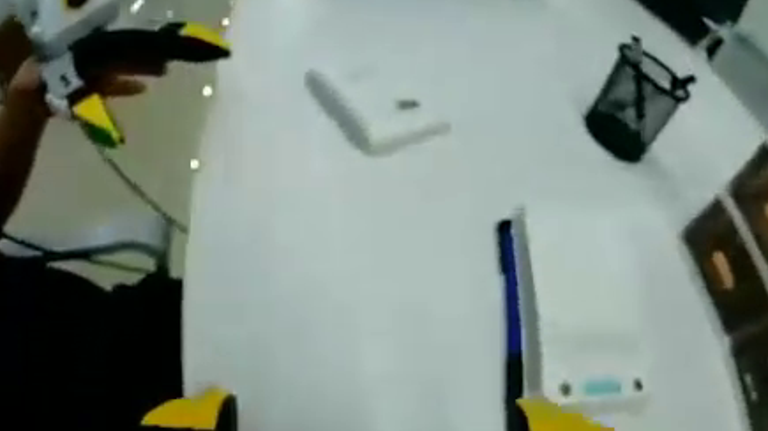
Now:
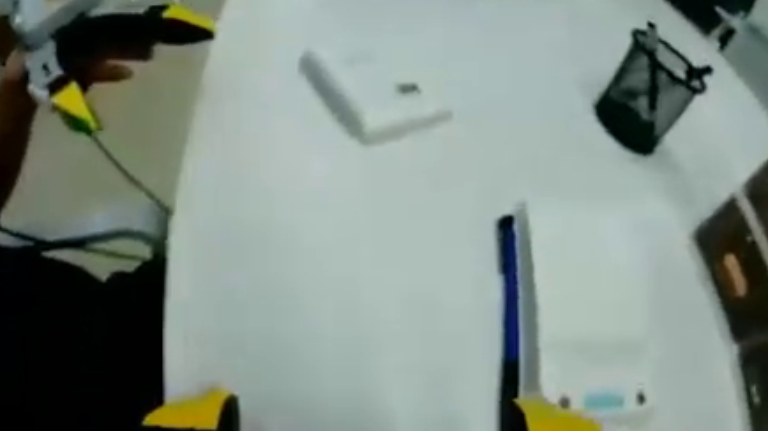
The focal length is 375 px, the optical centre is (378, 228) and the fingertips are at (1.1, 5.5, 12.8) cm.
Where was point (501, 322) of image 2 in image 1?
[503, 319]
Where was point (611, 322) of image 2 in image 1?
[605, 315]
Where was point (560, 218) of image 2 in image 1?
[556, 221]
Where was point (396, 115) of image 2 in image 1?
[398, 128]
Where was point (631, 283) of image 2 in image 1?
[622, 280]
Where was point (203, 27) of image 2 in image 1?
[218, 45]
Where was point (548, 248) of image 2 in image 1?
[545, 252]
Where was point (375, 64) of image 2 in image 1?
[375, 81]
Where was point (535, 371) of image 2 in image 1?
[538, 367]
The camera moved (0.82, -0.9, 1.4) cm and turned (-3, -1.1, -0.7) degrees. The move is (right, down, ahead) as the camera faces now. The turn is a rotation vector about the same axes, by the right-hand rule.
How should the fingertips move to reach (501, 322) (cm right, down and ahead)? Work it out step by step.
Same point in image 1: (503, 319)
Lens distortion: small
Corrected for the turn = (503, 319) rotated by (3, 1.1, 0.7) degrees = (509, 301)
Disparity in y = 301 - 322 = -21 px
Pixels from centre = 301 - 228 = 73 px
Depth = (focal length · move down - pixels from centre · move ahead) / disparity = (375 · (-0.9) - 73 · 1.4) / (-21) = (-337.5 - 102.2) / (-21) = -439.7 / (-21) = 20.9 cm
Right of the camera ≈ 7.4 cm
Down from the camera ≈ 5.6 cm
Offset = (right, down, depth) - fingertips = (7.4, 5.6, 20.9) - (1.1, 5.5, 12.8) = (6.3, 0.1, 8.1) cm
Between the fingers? no
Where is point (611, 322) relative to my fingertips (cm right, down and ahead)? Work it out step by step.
Same point in image 1: (605, 315)
Lens distortion: large, but it mostly cancels out here
Corrected for the turn = (605, 315) rotated by (3, 1.1, 0.7) degrees = (611, 298)
Disparity in y = 298 - 322 = -24 px
Pixels from centre = 298 - 228 = 70 px
Depth = (focal length · move down - pixels from centre · move ahead) / disparity = (375 · (-0.9) - 70 · 1.4) / (-24) = (-337.5 - 98) / (-24) = -435.5 / (-24) = 18.1 cm
Right of the camera ≈ 13.5 cm
Down from the camera ≈ 5.5 cm
Offset = (right, down, depth) - fingertips = (13.5, 5.5, 18.1) - (1.1, 5.5, 12.8) = (12.4, 0.0, 5.3) cm
Between the fingers? no
